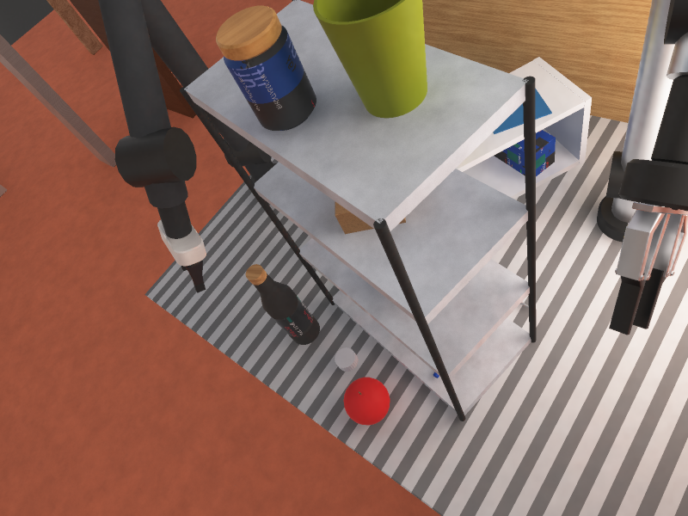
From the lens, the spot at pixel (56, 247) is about 249.6 cm away.
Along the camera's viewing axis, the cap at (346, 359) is 91.5 cm out.
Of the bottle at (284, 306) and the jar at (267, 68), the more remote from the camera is the bottle.
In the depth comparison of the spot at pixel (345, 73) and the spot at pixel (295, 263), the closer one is the spot at pixel (345, 73).
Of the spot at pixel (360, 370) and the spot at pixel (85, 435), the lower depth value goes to the spot at pixel (360, 370).
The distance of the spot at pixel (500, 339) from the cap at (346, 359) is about 27.3 cm.
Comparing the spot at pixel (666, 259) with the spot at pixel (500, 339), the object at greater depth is the spot at pixel (500, 339).
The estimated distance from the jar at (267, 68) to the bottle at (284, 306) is 50.9 cm.
